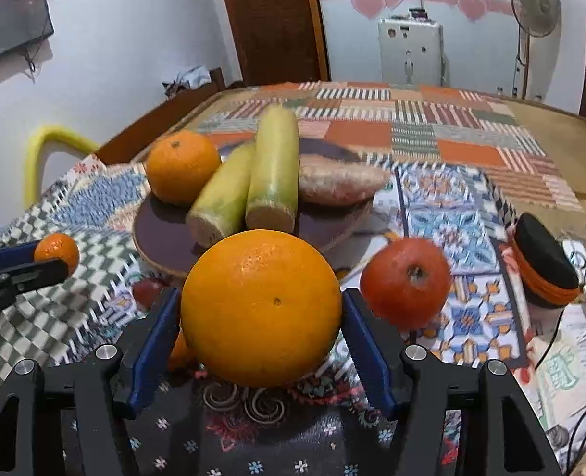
I need to know which is nearer the camera, the large orange @ (261, 307) or the plate @ (166, 238). -> The large orange.
Which one is more in the foreground, the tomato @ (405, 283) or the spot at pixel (201, 344)? -> The spot at pixel (201, 344).
What's the camera depth reading for the spot at pixel (241, 227), in centimetres? -> About 19.6 centimetres.
Along the viewing direction, how far away is the spot at pixel (70, 35), in centimetres? -> About 89.5 centimetres.
So how far away from us is the spot at pixel (31, 336) in this picture, in centimetres? -> About 15.8 centimetres.
